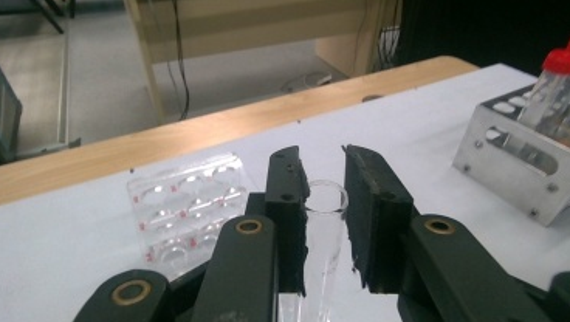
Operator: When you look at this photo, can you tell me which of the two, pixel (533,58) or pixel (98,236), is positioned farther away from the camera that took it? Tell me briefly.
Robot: The farther one is pixel (533,58).
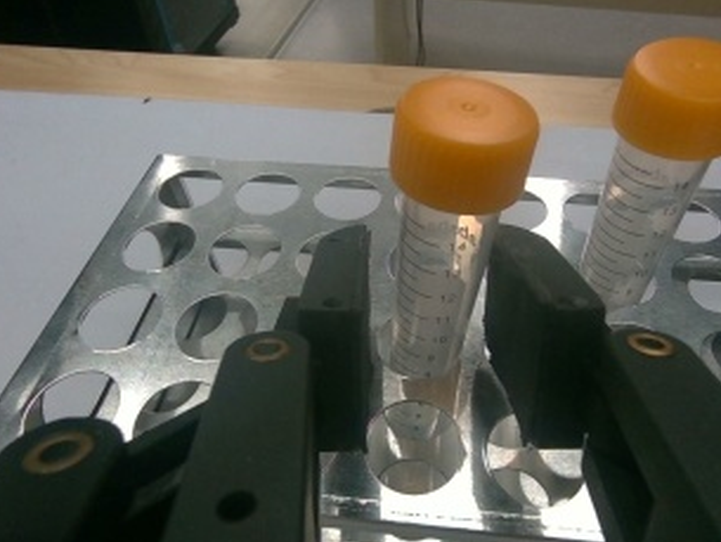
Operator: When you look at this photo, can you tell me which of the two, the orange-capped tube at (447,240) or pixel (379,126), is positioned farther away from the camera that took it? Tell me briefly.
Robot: The farther one is pixel (379,126).
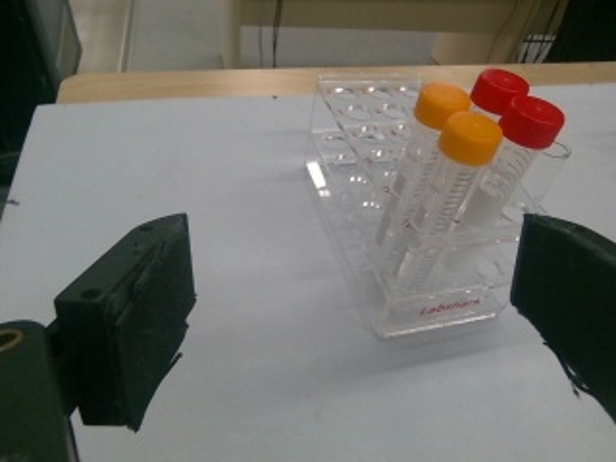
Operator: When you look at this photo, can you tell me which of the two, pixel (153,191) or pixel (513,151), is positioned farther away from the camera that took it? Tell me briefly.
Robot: The farther one is pixel (153,191).
